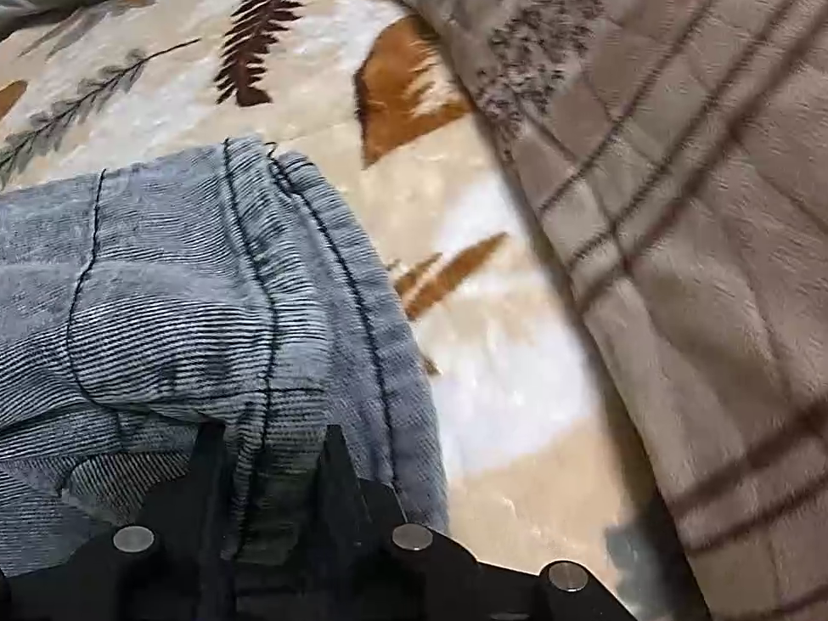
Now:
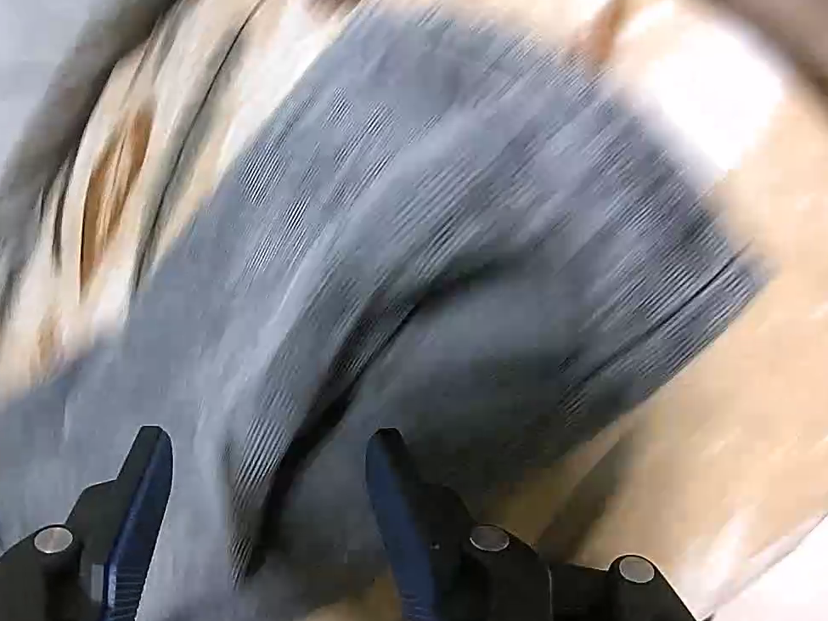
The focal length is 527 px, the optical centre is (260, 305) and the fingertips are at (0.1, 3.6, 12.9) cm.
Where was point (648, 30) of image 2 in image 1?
[498, 293]
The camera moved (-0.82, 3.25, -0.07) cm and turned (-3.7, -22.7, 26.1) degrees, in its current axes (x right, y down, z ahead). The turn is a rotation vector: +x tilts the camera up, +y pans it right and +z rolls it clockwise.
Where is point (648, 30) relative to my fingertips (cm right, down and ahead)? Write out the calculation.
Match in image 1: (498, 293)
Lens distortion: too large to triangulate
Depth ≈ 12.4 cm
Right of the camera ≈ 13.2 cm
Down from the camera ≈ -9.4 cm
From the fingertips = (right, down, depth) - fingertips = (13.2, -9.4, 12.4) - (0.1, 3.6, 12.9) = (13.1, -13.0, -0.5) cm
Is that point where the fingertips would close? no
